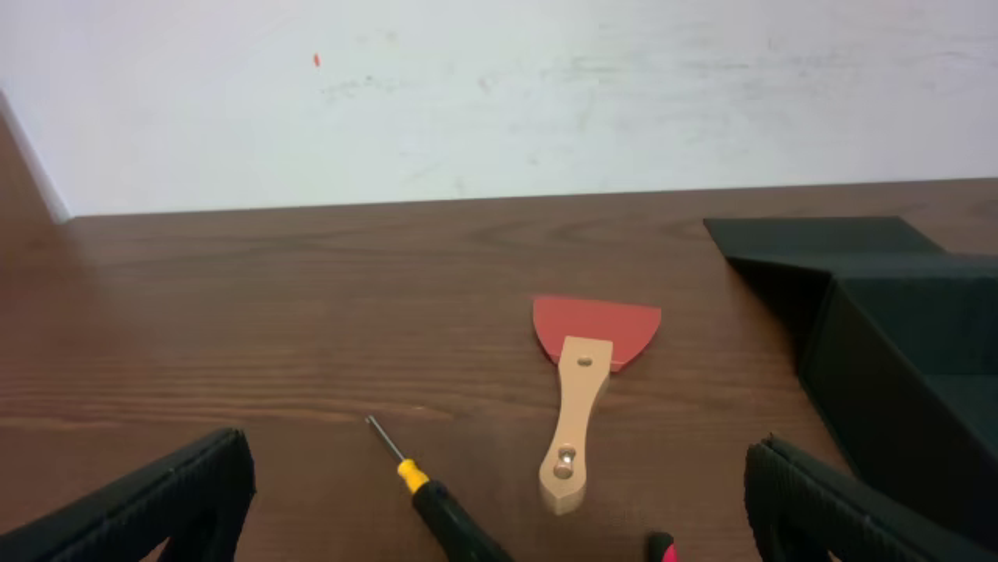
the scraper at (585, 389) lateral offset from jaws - Right 0.052 m
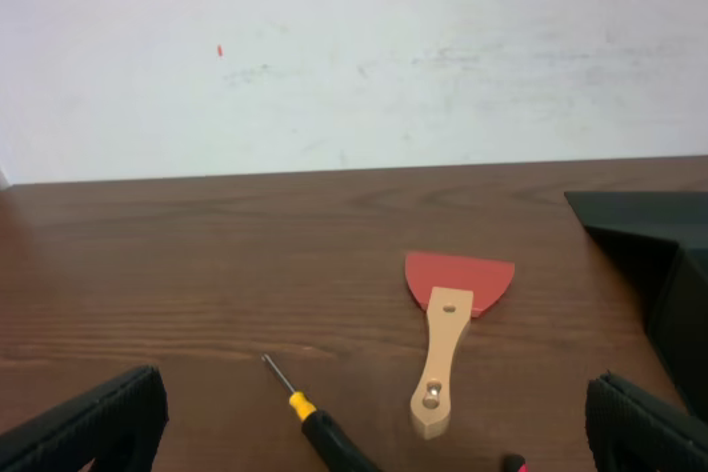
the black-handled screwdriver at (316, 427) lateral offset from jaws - Left 0.037 m
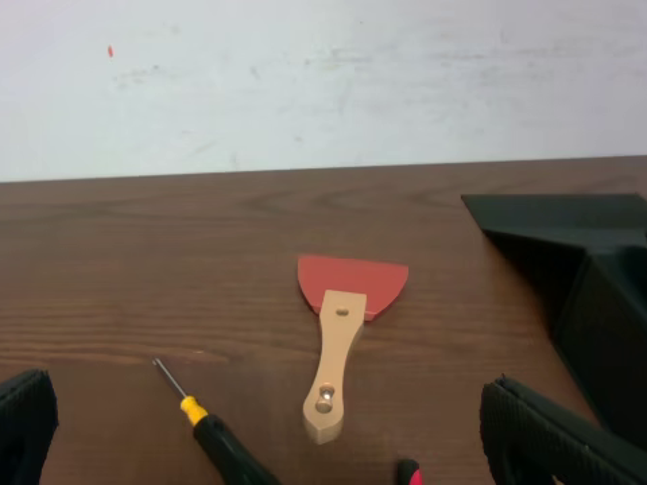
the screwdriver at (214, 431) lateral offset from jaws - Left 0.032 m
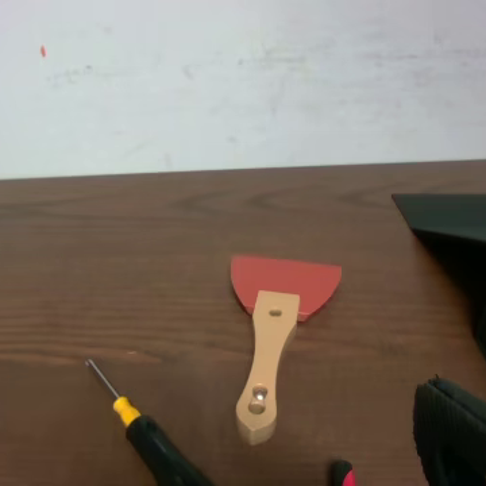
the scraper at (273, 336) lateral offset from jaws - Right 0.050 m
